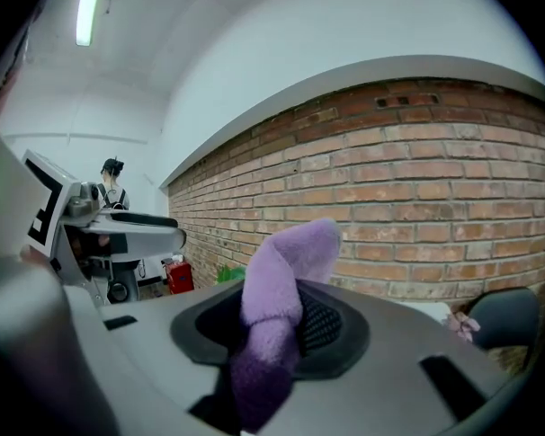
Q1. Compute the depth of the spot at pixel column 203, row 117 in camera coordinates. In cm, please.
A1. 64 cm

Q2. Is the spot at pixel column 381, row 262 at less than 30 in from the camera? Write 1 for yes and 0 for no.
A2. 1

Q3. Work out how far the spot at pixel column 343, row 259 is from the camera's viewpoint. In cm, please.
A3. 40 cm

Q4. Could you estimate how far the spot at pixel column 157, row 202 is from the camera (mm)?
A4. 1571 mm

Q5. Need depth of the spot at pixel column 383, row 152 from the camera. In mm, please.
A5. 305 mm

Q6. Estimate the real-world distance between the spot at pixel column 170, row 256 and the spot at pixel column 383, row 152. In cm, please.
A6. 242 cm

